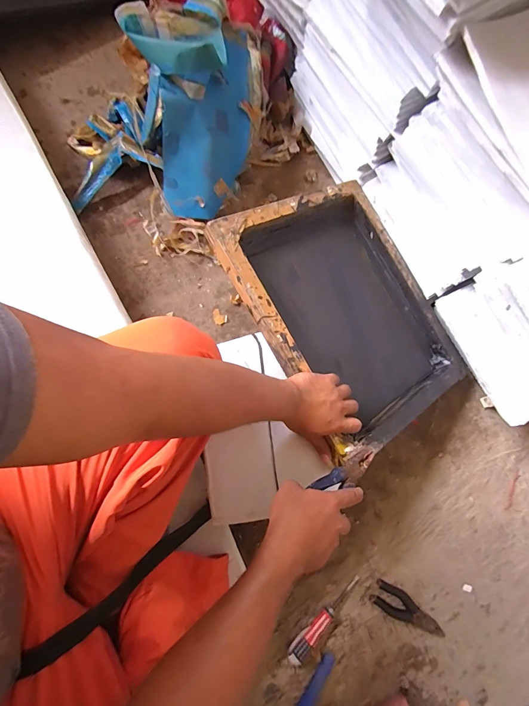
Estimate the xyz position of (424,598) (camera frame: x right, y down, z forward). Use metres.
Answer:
(0.304, 0.466, 0.656)

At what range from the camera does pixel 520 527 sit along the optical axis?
2.210 ft

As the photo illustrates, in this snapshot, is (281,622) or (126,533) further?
(281,622)

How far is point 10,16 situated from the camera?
0.656m

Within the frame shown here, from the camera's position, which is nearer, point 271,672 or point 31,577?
point 31,577

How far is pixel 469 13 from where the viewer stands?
398mm

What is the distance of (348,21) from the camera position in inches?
21.46

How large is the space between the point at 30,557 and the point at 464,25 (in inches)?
31.77

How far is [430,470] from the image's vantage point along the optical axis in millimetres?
692

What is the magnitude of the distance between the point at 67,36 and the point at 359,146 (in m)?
0.647

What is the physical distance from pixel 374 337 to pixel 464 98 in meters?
0.373

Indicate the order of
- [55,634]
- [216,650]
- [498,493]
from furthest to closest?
[498,493]
[55,634]
[216,650]

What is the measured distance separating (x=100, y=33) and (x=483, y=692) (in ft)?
4.883

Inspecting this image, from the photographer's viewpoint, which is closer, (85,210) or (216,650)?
(216,650)

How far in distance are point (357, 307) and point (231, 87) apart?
46.2cm

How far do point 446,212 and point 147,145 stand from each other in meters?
0.573

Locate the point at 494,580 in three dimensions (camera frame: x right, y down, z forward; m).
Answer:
(0.441, 0.438, 0.663)

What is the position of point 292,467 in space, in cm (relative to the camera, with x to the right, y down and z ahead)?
(4.4, 18.3, 54.8)

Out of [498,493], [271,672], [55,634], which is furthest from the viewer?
[498,493]

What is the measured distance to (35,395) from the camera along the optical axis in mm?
202

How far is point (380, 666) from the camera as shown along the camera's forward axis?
0.620 m

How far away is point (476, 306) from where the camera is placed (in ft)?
2.041

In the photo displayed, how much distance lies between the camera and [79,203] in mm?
686
